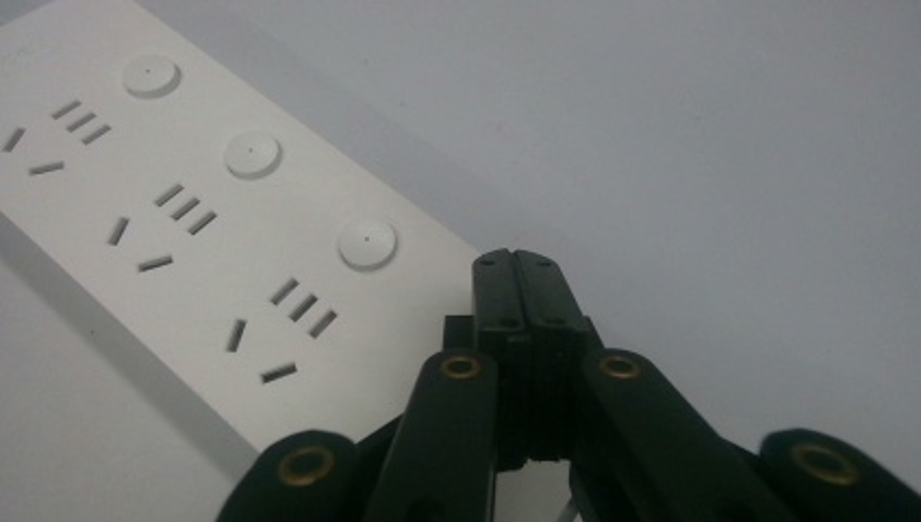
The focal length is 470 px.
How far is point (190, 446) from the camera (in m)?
0.124
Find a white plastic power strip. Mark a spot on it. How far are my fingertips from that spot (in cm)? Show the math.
Where the fingertips would meet: pixel (497, 288), depth ≈ 11.2 cm
White plastic power strip: pixel (272, 270), depth ≈ 11.4 cm
Ahead = object depth - fingertip depth = 11.4 - 11.2 = 0.2 cm
Right of the fingertips ≈ -5.4 cm
Down from the fingertips ≈ -0.4 cm
Straight-line distance = √(ahead² + right² + down²) = √(0.2² + (-5.4)² + (-0.4)²) = 5.4 cm
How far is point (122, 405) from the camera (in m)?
0.127
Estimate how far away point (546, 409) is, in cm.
7.6
